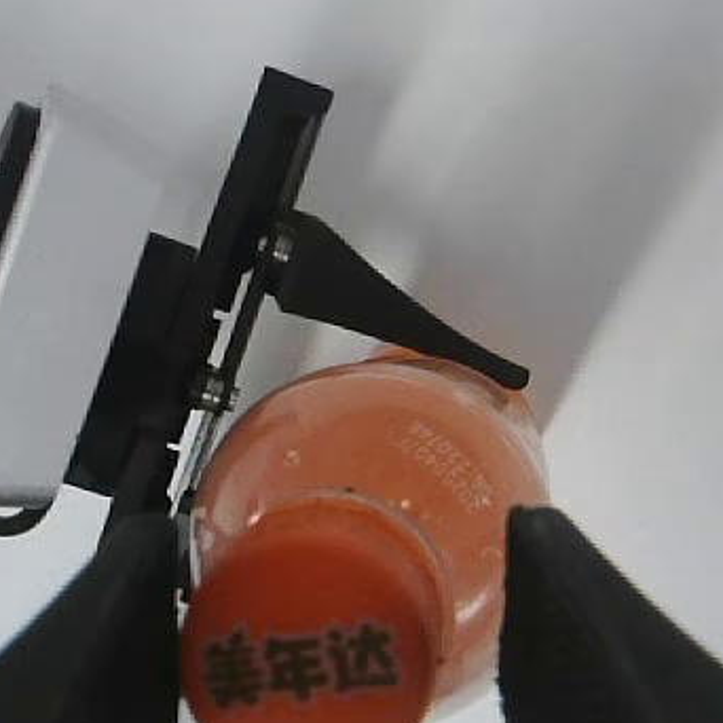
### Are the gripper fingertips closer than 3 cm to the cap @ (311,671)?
yes

